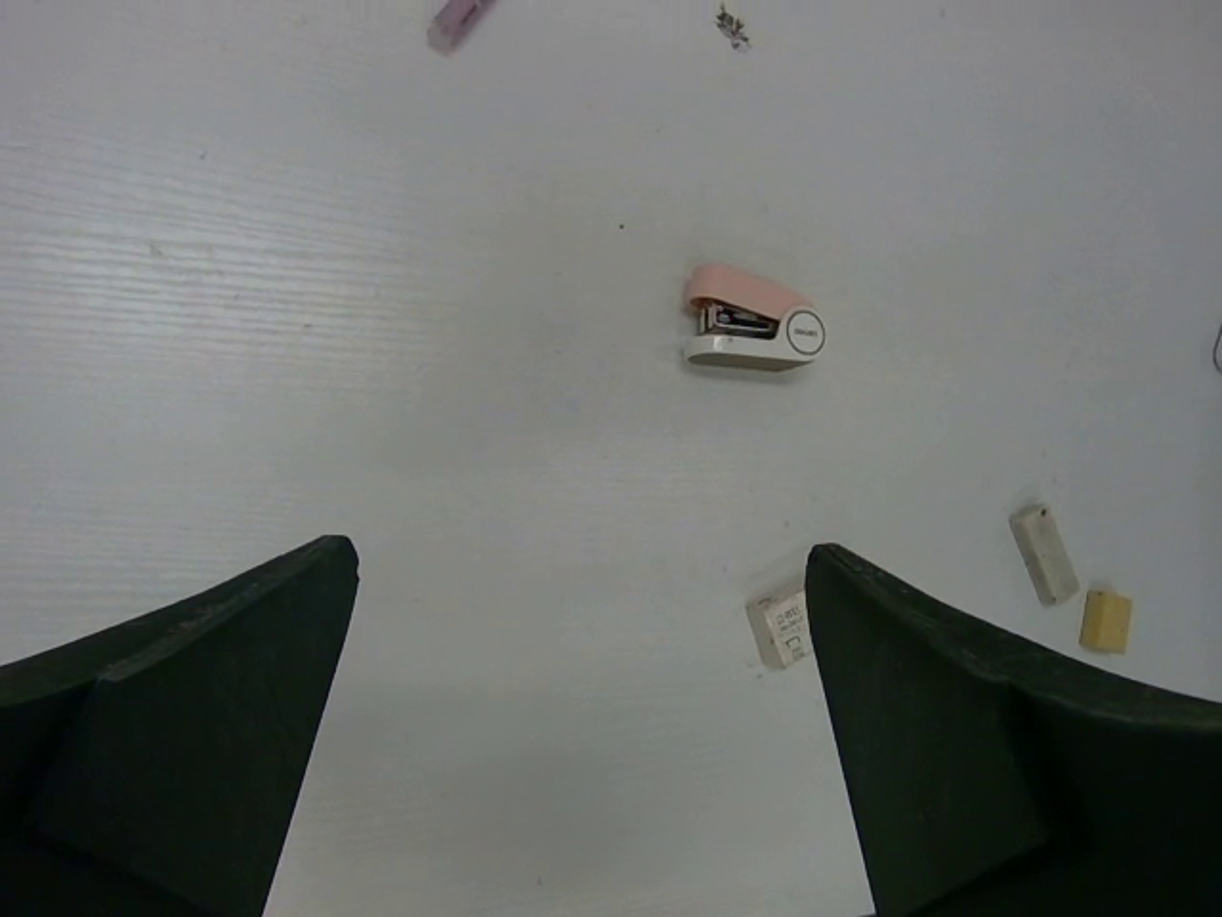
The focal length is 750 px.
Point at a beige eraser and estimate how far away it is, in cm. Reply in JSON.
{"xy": [1110, 612], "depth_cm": 42.1}
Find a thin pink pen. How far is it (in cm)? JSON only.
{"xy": [443, 29], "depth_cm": 31.4}
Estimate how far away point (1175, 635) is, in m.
0.45
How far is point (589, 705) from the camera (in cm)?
32.3
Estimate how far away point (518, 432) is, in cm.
31.8
